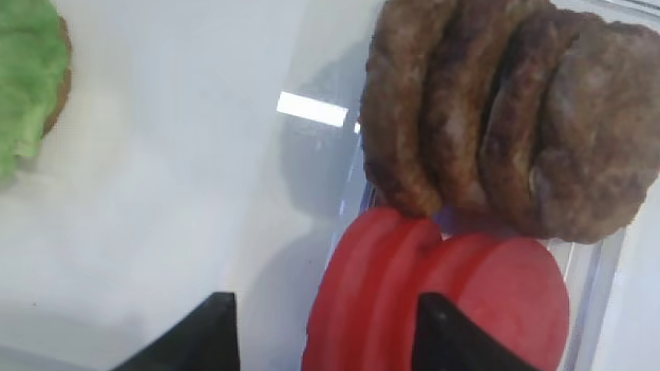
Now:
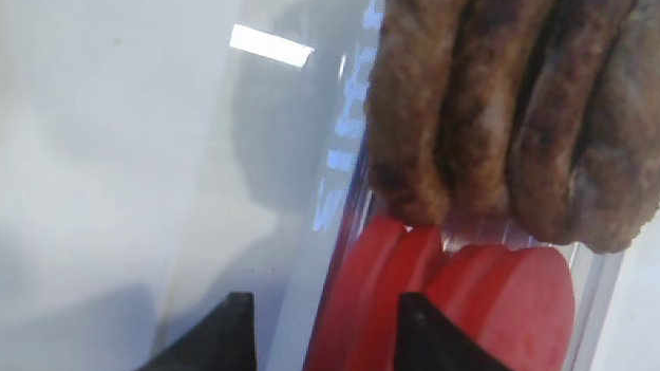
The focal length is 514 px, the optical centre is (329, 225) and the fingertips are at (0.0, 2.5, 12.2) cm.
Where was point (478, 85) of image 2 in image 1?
[441, 103]
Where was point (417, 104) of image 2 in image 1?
[392, 115]
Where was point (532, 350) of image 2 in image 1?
[524, 328]
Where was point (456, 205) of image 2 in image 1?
[445, 202]
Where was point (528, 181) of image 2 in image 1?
[494, 177]
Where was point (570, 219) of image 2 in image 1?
[538, 211]
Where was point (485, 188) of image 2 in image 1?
[460, 183]
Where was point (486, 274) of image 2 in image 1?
[469, 254]
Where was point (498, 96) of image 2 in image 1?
[458, 112]
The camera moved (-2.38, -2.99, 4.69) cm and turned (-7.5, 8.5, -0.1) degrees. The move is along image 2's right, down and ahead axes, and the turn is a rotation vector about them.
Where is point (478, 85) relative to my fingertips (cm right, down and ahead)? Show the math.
In image 1: (441, 103)
Lens distortion: small
Without the rotation = (441, 103) rotated by (7.5, -8.5, 0.1) degrees = (366, 33)
Parallax in x = 366 - 478 = -112 px
Pixels from centre = 366 - 329 = 37 px
Depth = (focal length * move right - pixels from centre * move ahead) / parallax = (514 * (-2.38) - 37 * 4.69) / (-112) = (-1223.32 - 173.53) / (-112) = -1396.85 / (-112) = 12.5 cm
Right of the camera = (x - centre x) * depth / focal length = (478 - 329) * 12.5 / 514 = 3.6 cm
Down from the camera = (y - centre y) * depth / focal length = (85 - 225) * 12.5 / 514 = -3.4 cm
From the fingertips = (right, down, depth) - fingertips = (3.6, -3.4, 12.5) - (0.0, 2.5, 12.2) = (3.6, -5.9, 0.3) cm
Between the fingers? no
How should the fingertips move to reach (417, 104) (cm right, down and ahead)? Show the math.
In image 1: (392, 115)
Lens distortion: small
Without the rotation = (392, 115) rotated by (7.5, -8.5, 0.1) degrees = (317, 43)
Parallax in x = 317 - 417 = -100 px
Pixels from centre = 317 - 329 = -12 px
Depth = (focal length * move right - pixels from centre * move ahead) / parallax = (514 * (-2.38) - (-12) * 4.69) / (-100) = (-1223.32 - (-56.28)) / (-100) = -1167.04 / (-100) = 11.7 cm
Right of the camera = (x - centre x) * depth / focal length = (417 - 329) * 11.7 / 514 = 2.0 cm
Down from the camera = (y - centre y) * depth / focal length = (104 - 225) * 11.7 / 514 = -2.8 cm
From the fingertips = (right, down, depth) - fingertips = (2.0, -2.8, 11.7) - (0.0, 2.5, 12.2) = (2.0, -5.3, -0.5) cm
Between the fingers? no
